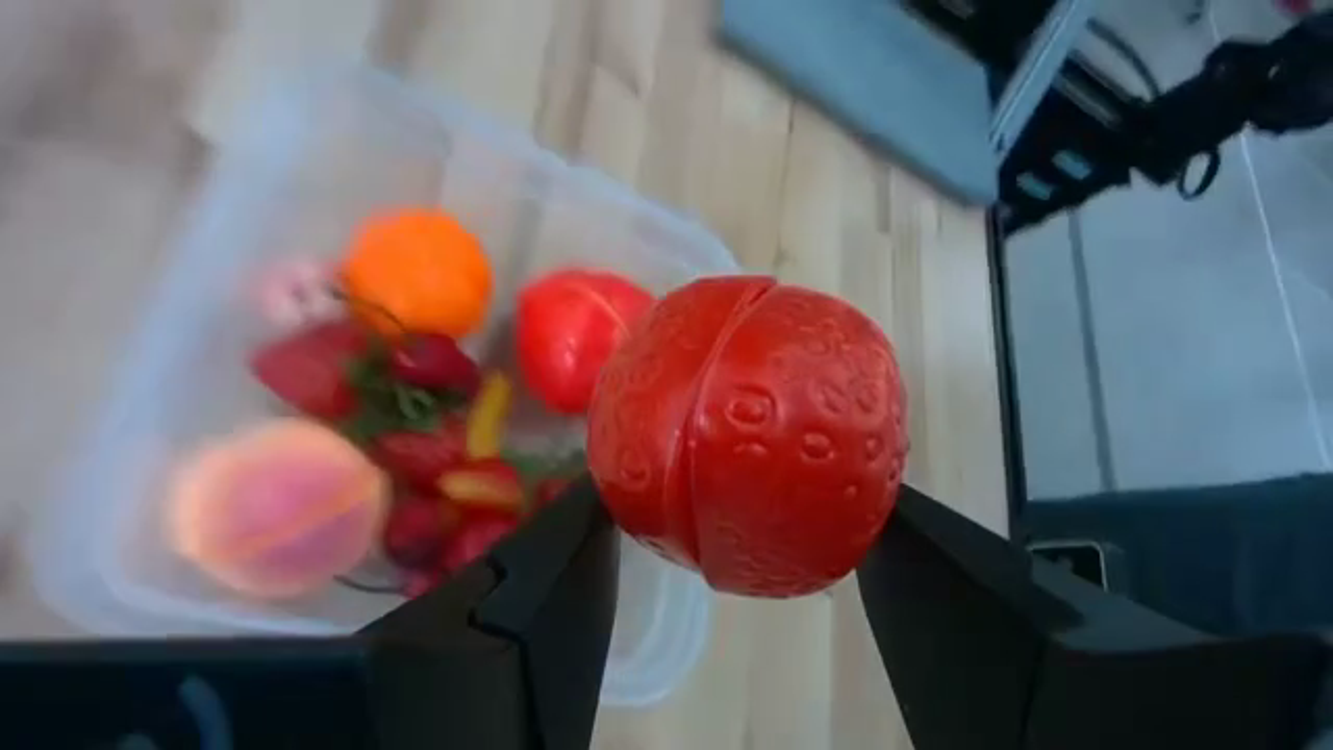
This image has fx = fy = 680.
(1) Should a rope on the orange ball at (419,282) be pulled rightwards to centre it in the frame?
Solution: yes
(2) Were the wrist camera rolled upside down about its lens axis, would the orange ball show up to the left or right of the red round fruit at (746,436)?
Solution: right
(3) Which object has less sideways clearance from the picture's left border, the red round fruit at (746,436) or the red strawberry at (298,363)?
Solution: the red strawberry
